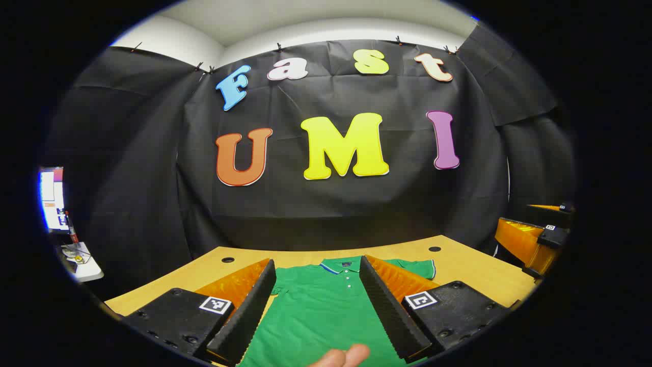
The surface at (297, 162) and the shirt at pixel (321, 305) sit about 57cm from each other.
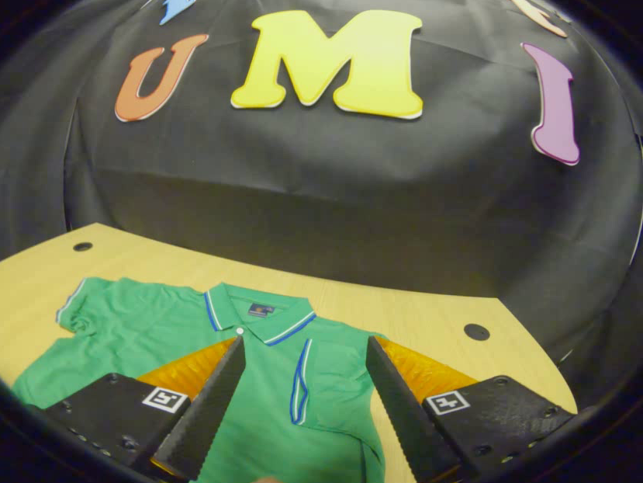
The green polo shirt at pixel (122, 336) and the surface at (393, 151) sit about 51cm from each other.
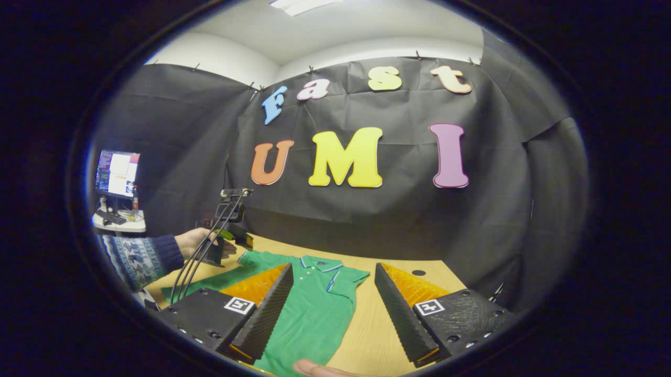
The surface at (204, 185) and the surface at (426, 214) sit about 125cm from each other.
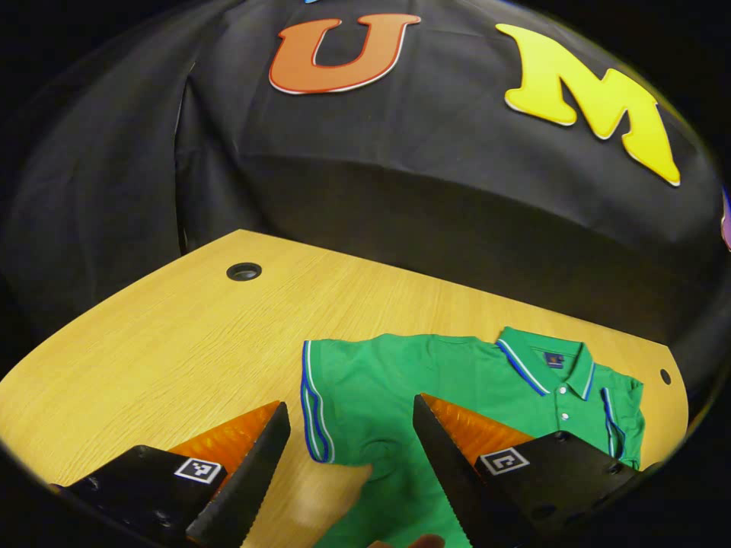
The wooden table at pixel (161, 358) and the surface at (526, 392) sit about 38cm from each other.
